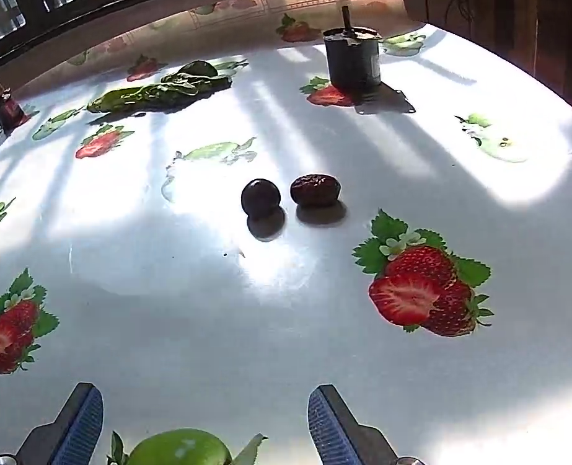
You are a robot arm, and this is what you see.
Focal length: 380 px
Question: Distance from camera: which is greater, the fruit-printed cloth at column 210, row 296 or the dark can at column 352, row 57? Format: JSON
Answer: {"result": "dark can"}

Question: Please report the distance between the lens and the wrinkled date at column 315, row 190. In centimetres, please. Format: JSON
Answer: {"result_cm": 23.9}

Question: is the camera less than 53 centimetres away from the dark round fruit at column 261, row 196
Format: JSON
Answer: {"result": true}

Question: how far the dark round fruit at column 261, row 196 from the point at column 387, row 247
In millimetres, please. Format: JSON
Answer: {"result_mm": 84}

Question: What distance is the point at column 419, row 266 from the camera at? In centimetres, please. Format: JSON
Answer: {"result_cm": 20.4}

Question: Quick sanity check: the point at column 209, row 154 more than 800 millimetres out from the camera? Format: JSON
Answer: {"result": false}

